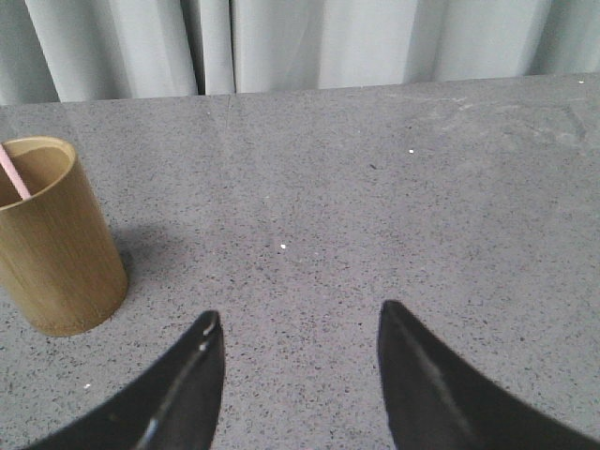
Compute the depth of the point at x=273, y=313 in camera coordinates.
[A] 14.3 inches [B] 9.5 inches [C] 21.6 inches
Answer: A
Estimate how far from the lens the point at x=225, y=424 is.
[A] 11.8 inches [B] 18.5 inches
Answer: A
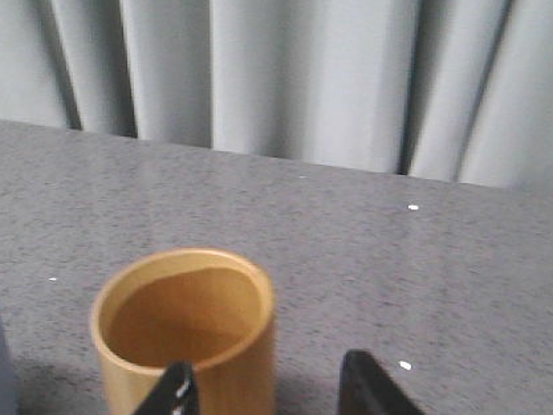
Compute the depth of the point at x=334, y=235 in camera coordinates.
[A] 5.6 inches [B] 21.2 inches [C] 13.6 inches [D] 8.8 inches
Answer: B
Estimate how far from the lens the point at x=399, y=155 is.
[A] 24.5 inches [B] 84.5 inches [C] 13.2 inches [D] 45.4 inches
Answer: A
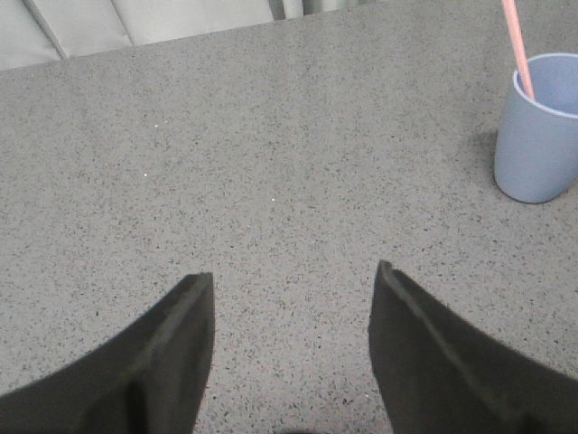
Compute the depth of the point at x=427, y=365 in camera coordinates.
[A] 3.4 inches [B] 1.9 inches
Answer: A
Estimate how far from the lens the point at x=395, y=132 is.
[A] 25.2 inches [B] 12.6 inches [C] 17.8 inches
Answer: C
